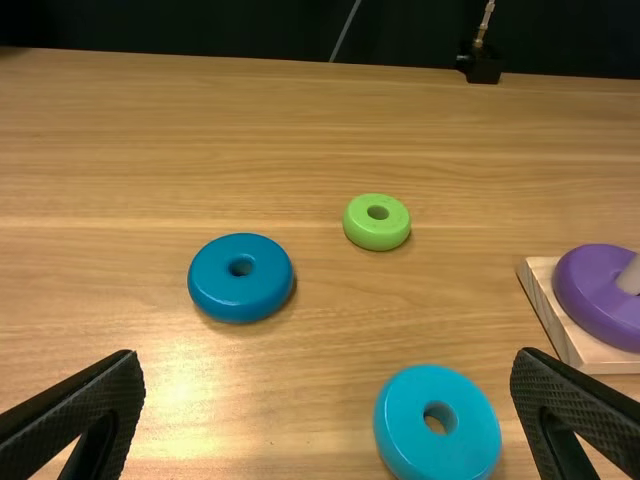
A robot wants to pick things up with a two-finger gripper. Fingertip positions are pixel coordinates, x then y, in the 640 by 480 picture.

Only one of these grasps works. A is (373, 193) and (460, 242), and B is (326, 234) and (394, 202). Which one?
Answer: B

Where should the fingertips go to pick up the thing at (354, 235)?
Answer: [[330, 218], [421, 238]]

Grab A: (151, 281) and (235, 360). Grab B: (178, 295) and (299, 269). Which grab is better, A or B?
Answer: B

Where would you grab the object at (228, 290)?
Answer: [[172, 292], [306, 275]]

